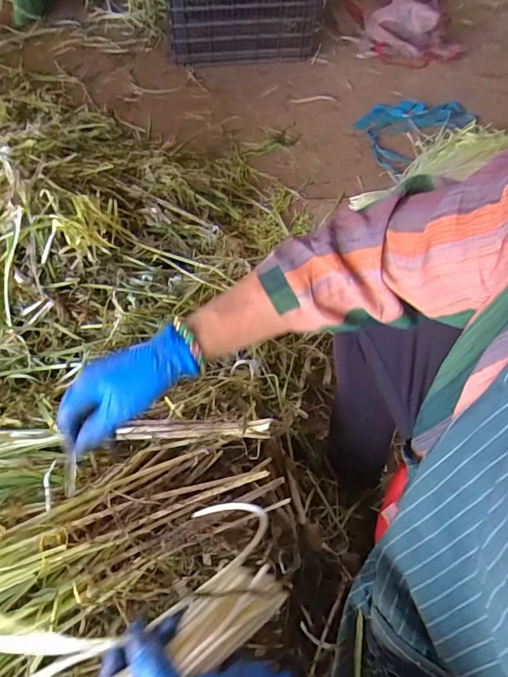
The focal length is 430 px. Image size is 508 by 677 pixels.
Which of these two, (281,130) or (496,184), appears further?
(281,130)

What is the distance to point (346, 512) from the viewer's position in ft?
2.193

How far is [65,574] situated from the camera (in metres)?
0.429

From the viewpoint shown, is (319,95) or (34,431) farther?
(319,95)

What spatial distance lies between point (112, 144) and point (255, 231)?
1.544 ft

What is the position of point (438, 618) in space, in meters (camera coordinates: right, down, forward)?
(0.138, 0.210, 0.321)

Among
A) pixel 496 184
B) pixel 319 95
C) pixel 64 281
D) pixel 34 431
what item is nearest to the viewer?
pixel 496 184

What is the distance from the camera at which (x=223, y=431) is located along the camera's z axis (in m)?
0.527

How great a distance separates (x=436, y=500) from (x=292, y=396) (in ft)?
1.642

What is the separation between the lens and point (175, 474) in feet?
1.646

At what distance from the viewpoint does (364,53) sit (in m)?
1.444

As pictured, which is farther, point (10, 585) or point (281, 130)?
point (281, 130)

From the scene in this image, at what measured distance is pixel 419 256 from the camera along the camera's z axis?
0.321 meters

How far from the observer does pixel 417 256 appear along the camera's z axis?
32.2 centimetres

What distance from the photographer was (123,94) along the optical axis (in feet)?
4.326

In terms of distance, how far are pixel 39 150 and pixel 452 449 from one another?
2.992ft

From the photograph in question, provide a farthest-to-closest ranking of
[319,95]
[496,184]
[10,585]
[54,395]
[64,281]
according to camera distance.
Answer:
[319,95] > [64,281] > [54,395] > [10,585] > [496,184]

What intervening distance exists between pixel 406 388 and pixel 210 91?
1.246 meters

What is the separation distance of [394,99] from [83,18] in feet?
3.702

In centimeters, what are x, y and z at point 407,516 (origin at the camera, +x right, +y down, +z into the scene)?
(12.0, 13.9, 33.5)

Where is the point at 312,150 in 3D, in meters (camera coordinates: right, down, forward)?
(0.172, -0.549, 1.250)

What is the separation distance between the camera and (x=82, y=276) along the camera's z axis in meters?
0.850

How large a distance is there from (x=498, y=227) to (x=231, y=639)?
1.106 feet
